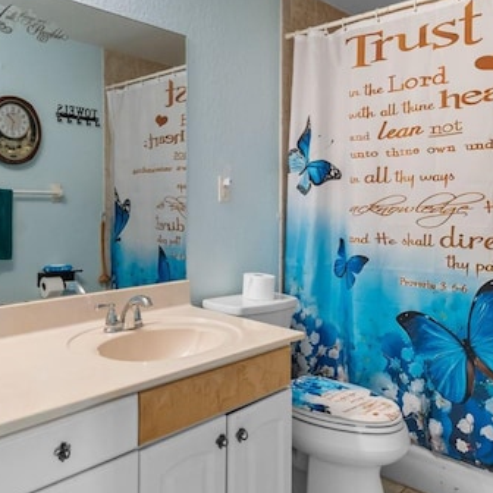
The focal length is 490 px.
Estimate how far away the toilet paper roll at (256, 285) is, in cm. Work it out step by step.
Edges: (242, 286), (275, 286)
Physical span ≈ 14.2 cm
Span in the image = 275 - 242 = 33 px
Distance = focal length × physical span / span in the image = 490 × 14.2 / 33 = 210.8 cm
